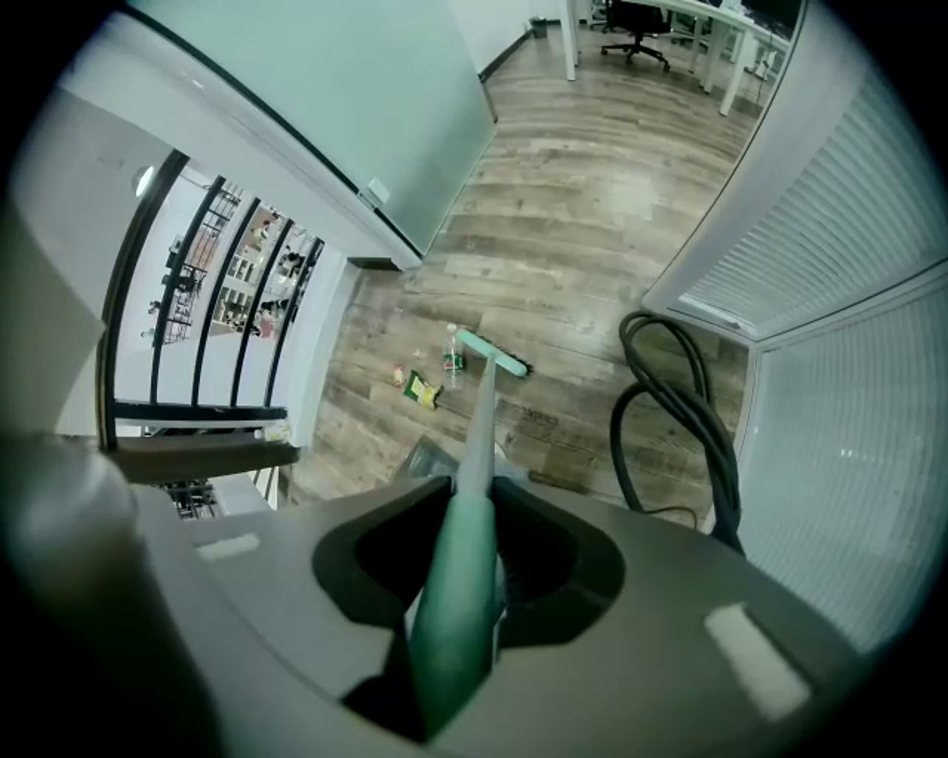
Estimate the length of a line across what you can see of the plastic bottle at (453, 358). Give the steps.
True size: about 25.8 cm
Edges: (453, 324), (453, 390)
Size in pixels = 390 - 324 = 66 px
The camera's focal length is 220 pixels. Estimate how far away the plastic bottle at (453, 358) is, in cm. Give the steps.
Distance = focal length * true size / size in pixels = 220 * 25.8 / 66 = 86.0 cm
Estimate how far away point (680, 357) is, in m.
0.612
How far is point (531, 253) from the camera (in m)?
0.816
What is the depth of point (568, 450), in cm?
69.6
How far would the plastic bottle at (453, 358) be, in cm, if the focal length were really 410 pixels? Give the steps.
Distance = focal length * true size / size in pixels = 410 * 25.8 / 66 = 160.3 cm
